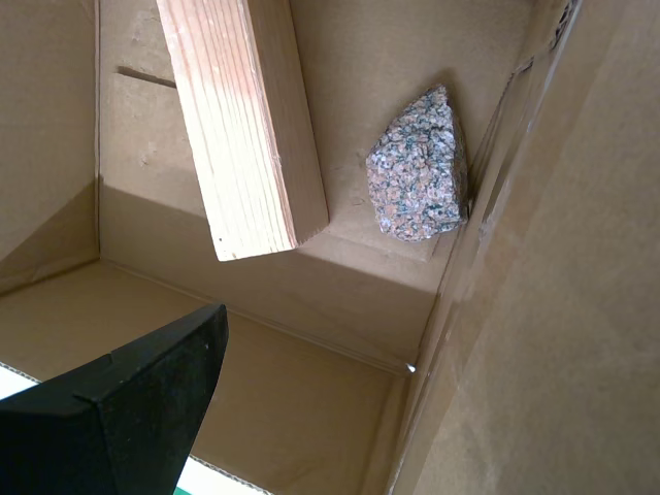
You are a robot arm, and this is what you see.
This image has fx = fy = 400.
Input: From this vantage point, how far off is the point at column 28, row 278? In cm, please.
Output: 23.5 cm, roughly.
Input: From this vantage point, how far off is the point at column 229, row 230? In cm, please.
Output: 16.1 cm, roughly.
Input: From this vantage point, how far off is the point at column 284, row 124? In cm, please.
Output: 15.9 cm, roughly.
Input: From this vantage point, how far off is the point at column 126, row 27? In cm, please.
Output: 22.1 cm, roughly.
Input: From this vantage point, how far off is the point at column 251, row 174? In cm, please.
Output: 15.3 cm, roughly.
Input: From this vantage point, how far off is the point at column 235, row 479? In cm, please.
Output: 15.7 cm, roughly.
